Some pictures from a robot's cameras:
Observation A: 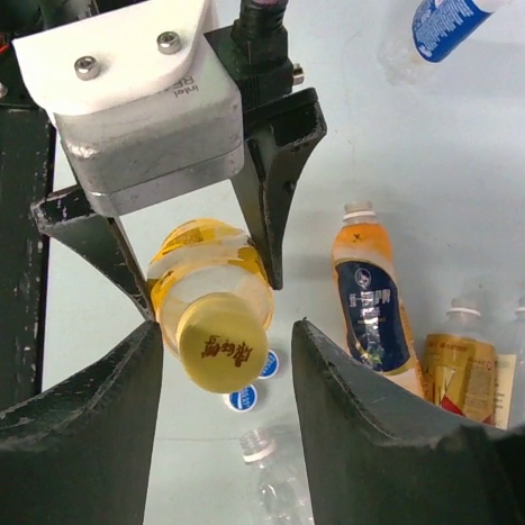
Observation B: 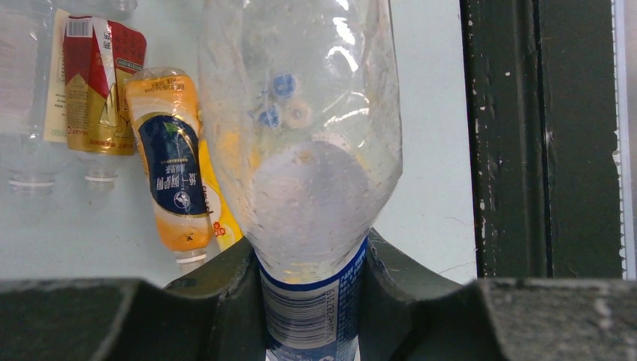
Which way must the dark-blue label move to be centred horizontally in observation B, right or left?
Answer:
right
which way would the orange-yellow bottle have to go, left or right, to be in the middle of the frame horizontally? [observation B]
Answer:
right
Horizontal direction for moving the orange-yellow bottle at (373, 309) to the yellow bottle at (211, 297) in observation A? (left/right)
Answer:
left
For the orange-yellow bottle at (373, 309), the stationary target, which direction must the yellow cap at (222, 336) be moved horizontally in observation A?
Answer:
right
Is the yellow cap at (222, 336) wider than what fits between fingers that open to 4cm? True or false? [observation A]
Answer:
false
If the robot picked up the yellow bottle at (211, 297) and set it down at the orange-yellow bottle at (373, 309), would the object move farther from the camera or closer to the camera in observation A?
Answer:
farther
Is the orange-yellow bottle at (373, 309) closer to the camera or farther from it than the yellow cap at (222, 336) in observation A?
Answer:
farther
